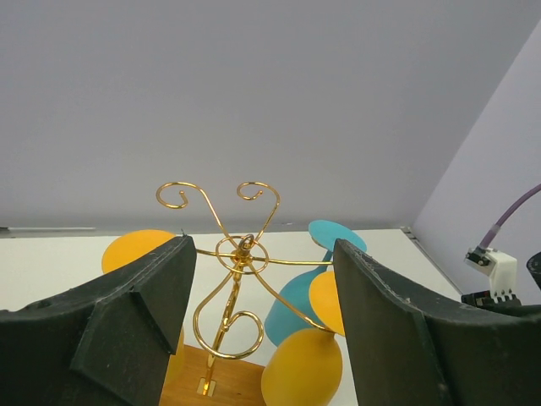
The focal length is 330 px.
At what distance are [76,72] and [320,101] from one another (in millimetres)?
485

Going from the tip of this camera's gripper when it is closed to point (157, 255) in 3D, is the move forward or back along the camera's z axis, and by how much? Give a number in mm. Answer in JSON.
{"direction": "back", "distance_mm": 35}

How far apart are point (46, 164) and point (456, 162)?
106.3 centimetres

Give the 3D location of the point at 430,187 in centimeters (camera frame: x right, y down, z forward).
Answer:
(49.8, -6.0, 104.9)

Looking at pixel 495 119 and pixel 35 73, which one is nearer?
pixel 35 73

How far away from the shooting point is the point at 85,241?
734 millimetres

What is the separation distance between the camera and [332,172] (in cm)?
89.1

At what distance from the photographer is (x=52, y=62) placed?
553 mm

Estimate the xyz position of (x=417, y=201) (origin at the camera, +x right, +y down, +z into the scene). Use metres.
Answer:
(0.466, -0.015, 1.075)

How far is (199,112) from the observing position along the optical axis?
68.3cm

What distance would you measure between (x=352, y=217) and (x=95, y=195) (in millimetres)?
711

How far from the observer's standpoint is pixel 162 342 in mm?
108

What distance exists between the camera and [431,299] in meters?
0.079

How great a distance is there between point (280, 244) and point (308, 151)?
0.832 ft

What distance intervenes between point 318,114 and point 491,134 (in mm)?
508

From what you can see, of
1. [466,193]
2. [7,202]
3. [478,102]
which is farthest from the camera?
[466,193]

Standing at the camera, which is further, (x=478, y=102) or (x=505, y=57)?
(x=478, y=102)

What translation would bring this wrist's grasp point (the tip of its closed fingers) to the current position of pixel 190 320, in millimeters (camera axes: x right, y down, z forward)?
(-157, 204, 488)

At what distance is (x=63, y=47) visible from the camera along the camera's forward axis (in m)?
0.545

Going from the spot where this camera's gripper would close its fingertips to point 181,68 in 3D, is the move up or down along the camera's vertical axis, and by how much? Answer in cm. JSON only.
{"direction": "up", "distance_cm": 27.4}

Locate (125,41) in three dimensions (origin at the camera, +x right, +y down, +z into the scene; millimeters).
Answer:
(-257, -283, 565)

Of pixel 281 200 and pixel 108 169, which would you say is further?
pixel 281 200

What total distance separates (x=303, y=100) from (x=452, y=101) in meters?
0.425

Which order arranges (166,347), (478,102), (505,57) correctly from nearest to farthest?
(166,347) → (505,57) → (478,102)

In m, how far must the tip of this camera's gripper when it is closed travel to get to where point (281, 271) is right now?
0.664

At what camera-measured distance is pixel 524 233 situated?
0.818 m

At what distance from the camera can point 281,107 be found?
73.0 centimetres
